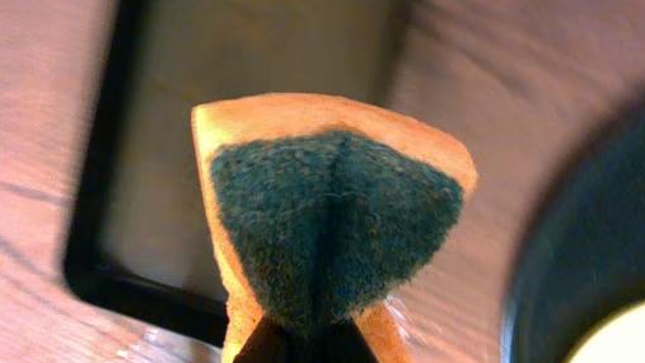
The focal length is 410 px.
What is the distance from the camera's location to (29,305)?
0.321 m

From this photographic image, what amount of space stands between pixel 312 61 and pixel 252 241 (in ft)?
0.709

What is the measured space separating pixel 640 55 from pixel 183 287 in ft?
1.095

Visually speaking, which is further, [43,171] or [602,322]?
[43,171]

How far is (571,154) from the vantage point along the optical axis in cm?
26.1

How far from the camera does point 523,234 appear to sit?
26.7 cm

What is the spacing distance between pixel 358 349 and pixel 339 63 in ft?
0.763

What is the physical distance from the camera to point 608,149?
25.5 centimetres

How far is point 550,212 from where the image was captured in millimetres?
263

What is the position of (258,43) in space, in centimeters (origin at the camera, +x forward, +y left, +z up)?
(28.2, 4.4, 9.5)

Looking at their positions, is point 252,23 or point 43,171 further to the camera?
point 43,171

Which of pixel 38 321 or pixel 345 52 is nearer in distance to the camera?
pixel 345 52

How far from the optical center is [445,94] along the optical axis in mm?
270

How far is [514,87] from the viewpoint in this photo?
0.865 feet

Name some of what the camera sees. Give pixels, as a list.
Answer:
- folded orange sponge (330, 228)

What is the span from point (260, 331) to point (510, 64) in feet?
0.818

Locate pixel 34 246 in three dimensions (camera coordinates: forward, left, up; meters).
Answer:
(0.318, 0.229, -0.052)

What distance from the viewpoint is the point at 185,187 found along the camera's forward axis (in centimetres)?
29.5
